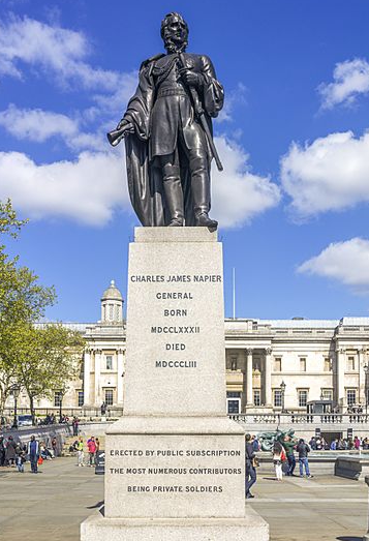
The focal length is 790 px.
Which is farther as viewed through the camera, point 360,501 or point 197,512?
point 360,501

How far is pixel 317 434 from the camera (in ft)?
192

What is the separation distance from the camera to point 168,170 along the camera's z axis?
35.5 feet

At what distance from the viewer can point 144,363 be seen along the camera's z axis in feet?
32.6

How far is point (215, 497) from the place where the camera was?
30.7 feet

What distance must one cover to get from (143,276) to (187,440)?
2.16m

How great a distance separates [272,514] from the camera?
1602 cm

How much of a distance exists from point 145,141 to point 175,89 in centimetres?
82

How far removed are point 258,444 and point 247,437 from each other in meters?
21.2

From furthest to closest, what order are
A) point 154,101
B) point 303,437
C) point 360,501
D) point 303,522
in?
1. point 303,437
2. point 360,501
3. point 303,522
4. point 154,101

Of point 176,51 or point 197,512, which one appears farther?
point 176,51

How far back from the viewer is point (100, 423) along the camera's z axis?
74.2m

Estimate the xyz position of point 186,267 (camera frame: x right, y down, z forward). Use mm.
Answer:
(27, -41, 10212)

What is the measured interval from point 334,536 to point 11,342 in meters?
24.6

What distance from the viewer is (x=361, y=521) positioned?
48.3 feet

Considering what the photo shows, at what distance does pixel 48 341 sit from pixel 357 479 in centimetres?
3802

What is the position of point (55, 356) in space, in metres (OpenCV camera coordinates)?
(-11.30, 7.50, 68.61)

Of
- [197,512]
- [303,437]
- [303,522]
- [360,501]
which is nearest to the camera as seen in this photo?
[197,512]

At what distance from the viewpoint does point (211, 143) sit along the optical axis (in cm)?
1105

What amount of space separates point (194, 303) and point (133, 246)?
3.64 feet

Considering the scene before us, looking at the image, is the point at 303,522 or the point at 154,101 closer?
the point at 154,101

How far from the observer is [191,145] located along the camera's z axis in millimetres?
10809

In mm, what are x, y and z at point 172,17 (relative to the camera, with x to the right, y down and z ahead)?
(-177, -3604, 11142)
